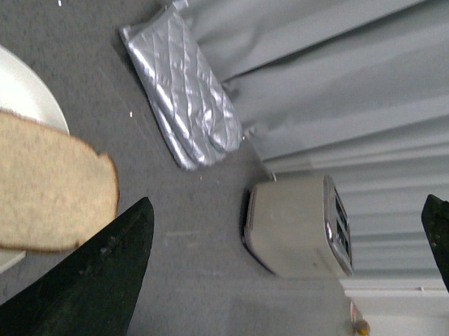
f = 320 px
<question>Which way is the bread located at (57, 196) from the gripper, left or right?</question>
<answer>Left</answer>
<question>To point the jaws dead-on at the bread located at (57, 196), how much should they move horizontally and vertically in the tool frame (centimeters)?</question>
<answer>Left: 18.1 centimeters, then down: 11.0 centimeters</answer>
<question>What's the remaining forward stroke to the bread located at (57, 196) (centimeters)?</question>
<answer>About 14.1 centimeters</answer>
